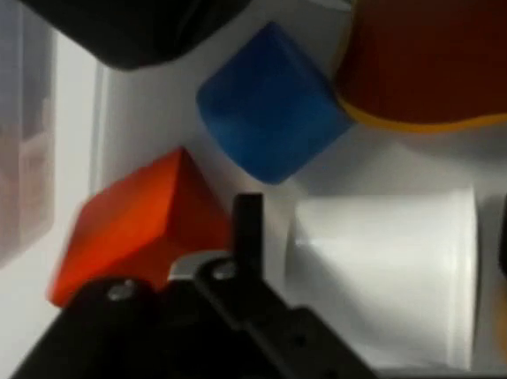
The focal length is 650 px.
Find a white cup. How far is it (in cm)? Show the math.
Pixel: (382, 249)
Edges: (284, 276), (477, 278)
Apparent size = √((477 - 284)² + (278 - 276)²) = 193 px
Real size ≈ 4.6 cm
Distance from the camera = focal length · real size / apparent size = 650 · 4.6 / 193 = 15.5 cm
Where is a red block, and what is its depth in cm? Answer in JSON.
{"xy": [154, 219], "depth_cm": 16.7}
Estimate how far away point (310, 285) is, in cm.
15.8
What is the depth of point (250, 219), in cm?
14.5
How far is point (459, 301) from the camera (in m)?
0.147
